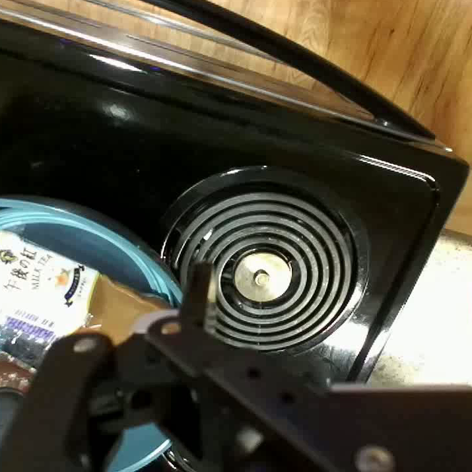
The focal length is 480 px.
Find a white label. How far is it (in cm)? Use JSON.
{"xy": [33, 286], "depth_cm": 37.3}
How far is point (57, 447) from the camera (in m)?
0.079
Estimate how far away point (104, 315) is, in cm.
40.7
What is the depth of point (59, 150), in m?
0.450
